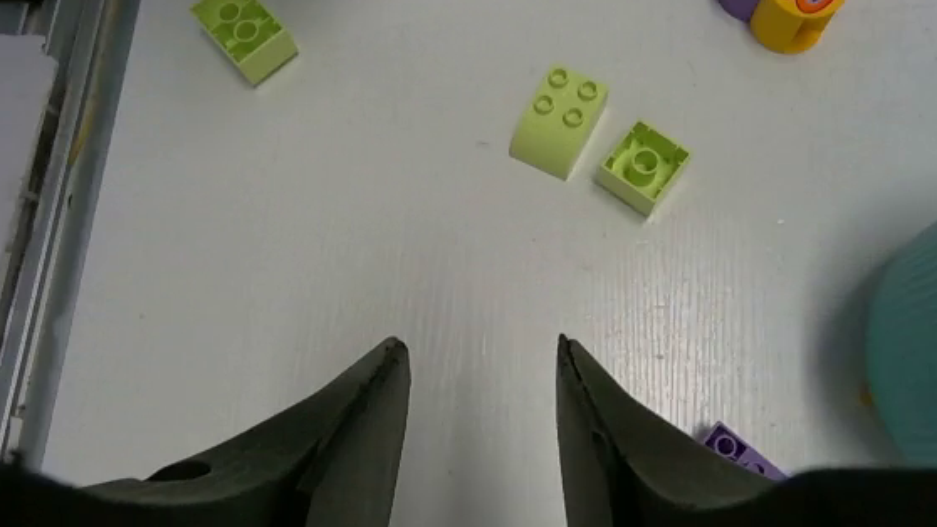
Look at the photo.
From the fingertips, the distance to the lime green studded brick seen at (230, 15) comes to 28.9 centimetres.
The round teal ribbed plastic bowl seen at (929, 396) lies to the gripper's right.
